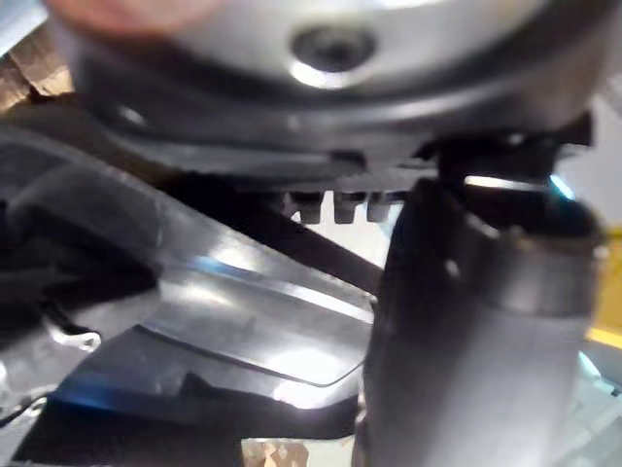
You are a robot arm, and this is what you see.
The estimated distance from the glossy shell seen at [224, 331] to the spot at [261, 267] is 4.0 cm.
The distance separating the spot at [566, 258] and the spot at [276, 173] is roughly 5.2 cm.
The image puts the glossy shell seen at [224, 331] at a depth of 13.1 cm.
